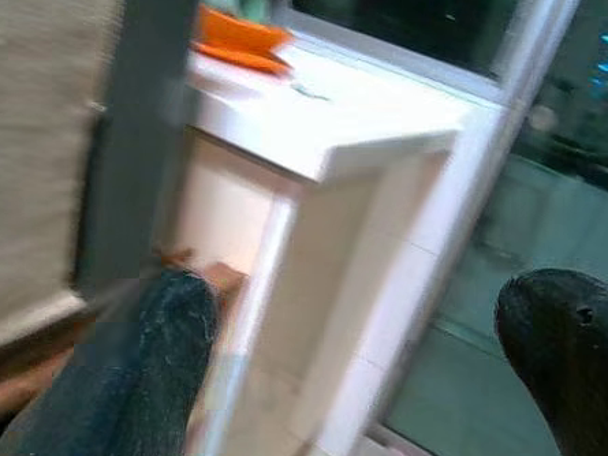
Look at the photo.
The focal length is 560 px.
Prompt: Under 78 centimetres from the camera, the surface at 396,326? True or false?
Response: false

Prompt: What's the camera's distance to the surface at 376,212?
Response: 80.5 centimetres

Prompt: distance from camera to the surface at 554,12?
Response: 90.0 centimetres

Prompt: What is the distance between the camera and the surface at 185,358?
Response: 8.4 centimetres

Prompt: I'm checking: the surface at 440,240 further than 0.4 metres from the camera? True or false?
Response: true

